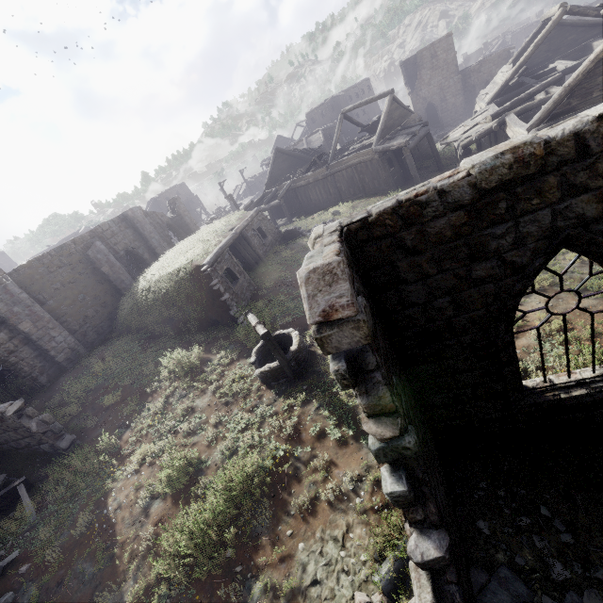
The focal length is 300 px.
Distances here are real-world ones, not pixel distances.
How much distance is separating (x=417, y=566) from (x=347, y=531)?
272 centimetres

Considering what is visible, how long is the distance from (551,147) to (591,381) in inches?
166

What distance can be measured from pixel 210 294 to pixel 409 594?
11284mm

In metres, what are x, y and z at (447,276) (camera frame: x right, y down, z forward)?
(2.10, -0.36, 4.35)

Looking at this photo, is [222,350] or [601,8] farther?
[601,8]

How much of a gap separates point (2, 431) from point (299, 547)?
1018 centimetres

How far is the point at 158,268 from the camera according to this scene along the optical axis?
15438 mm

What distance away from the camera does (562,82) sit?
2197cm

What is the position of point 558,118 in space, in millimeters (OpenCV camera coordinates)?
(10997, -7849, 12914)

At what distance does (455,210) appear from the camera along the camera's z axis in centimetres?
385

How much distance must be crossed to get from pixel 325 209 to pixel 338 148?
821cm

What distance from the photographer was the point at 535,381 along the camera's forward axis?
5.68 m

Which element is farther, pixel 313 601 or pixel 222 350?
pixel 222 350

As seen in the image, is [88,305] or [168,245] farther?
[168,245]

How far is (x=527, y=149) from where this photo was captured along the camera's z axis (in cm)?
339

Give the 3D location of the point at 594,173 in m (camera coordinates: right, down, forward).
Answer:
(3.37, -1.46, 3.46)

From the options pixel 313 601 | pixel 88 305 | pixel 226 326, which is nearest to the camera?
pixel 313 601

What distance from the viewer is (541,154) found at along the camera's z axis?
340cm

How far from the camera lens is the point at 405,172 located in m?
24.8

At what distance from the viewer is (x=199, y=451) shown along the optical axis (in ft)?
26.3

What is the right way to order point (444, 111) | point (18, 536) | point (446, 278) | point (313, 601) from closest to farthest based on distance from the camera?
point (446, 278), point (313, 601), point (18, 536), point (444, 111)

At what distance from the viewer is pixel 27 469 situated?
978 cm

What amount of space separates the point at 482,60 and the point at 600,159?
157ft
